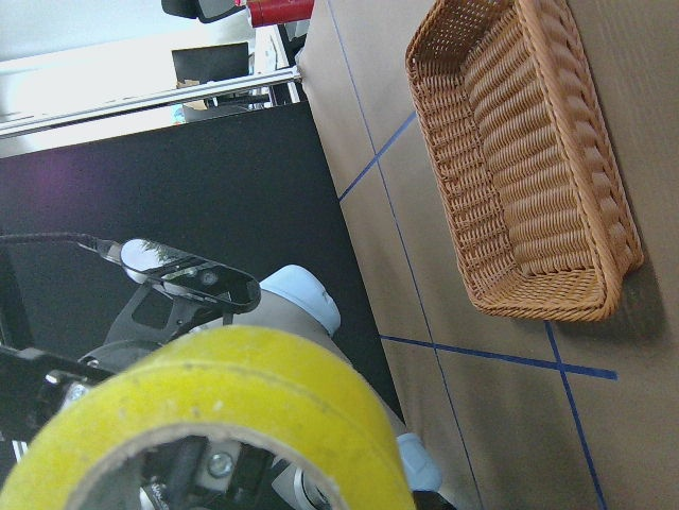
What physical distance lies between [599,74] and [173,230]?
112.5cm

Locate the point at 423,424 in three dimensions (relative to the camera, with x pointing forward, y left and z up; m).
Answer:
(1.199, -0.203, -0.418)

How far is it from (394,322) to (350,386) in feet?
3.700

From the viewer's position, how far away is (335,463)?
87mm

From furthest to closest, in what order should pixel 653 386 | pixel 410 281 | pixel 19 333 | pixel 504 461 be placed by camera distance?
pixel 19 333
pixel 410 281
pixel 504 461
pixel 653 386

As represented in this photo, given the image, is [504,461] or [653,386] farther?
[504,461]

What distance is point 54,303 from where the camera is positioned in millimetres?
1209

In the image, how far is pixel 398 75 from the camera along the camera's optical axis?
2.638 feet

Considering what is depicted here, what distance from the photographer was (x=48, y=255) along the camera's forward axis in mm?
1214

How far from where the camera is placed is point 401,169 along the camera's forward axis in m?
0.903

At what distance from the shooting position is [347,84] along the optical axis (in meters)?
1.057

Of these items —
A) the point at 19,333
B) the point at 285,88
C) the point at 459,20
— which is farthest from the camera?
the point at 285,88

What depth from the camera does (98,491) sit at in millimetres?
90

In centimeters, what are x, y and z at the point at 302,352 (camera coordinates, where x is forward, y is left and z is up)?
(10.4, 0.8, -2.1)

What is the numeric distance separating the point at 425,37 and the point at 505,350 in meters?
0.442

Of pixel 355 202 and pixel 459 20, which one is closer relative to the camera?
pixel 459 20

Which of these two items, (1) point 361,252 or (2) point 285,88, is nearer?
(1) point 361,252

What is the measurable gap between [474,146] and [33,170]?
1.152 m

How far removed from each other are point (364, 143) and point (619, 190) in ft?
2.239

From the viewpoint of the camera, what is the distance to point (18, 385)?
0.259m

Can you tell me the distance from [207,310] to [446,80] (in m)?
0.427

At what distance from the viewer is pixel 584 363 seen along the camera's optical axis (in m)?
0.551

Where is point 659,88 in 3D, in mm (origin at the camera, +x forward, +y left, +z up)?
(372, -243, 125)
